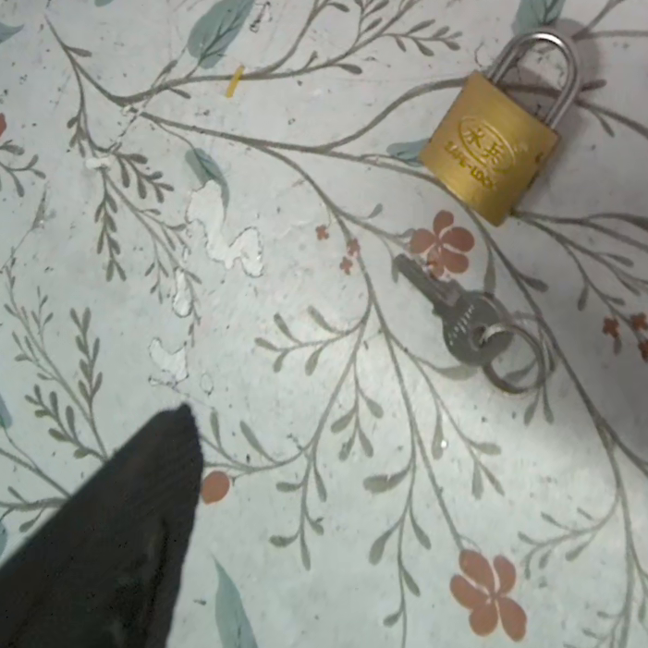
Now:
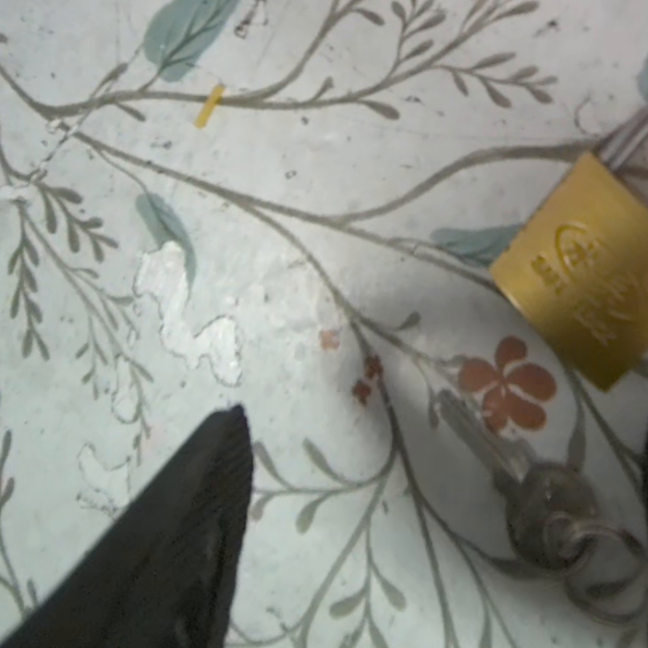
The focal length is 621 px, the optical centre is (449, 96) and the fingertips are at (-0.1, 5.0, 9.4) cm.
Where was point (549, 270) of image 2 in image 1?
[455, 150]
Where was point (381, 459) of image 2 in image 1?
[361, 311]
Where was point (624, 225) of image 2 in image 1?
[500, 113]
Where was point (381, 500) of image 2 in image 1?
[363, 340]
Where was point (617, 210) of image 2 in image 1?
[495, 105]
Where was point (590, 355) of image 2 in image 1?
[485, 203]
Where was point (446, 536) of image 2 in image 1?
[408, 358]
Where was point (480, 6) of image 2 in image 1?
out of view
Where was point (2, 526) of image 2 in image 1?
[93, 411]
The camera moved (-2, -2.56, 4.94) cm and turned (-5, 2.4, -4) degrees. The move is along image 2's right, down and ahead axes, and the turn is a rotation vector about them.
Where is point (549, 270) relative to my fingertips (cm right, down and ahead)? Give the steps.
In image 1: (455, 150)
Lens distortion: small
Without the rotation = (455, 150) rotated by (5, -2.4, 4) degrees = (427, 95)
Disparity in y = 95 - 270 = -175 px
Pixels from centre = 95 - 96 = -1 px
Depth = (focal length · move down - pixels from centre · move ahead) / disparity = (621 · (-2.56) - (-1) · 4.94) / (-175) = (-1589.76 - (-4.94)) / (-175) = -1584.82 / (-175) = 9.1 cm
Right of the camera ≈ 1.5 cm
Down from the camera ≈ 2.4 cm
From the fingertips = (right, down, depth) - fingertips = (1.5, 2.4, 9.1) - (-0.1, 5.0, 9.4) = (1.6, -2.6, -0.3) cm
Is that point where the fingertips would close? no
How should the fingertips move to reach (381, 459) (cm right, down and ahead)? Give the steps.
In image 1: (361, 311)
Lens distortion: small
Without the rotation = (361, 311) rotated by (5, -2.4, 4) degrees = (324, 246)
Disparity in y = 246 - 459 = -213 px
Pixels from centre = 246 - 96 = 150 px
Depth = (focal length · move down - pixels from centre · move ahead) / disparity = (621 · (-2.56) - 150 · 4.94) / (-213) = (-1589.76 - 741) / (-213) = -2330.76 / (-213) = 10.9 cm
Right of the camera ≈ -1.2 cm
Down from the camera ≈ 6.0 cm
From the fingertips = (right, down, depth) - fingertips = (-1.2, 6.0, 10.9) - (-0.1, 5.0, 9.4) = (-1.1, 1.0, 1.5) cm
Is that point where the fingertips would close? maybe
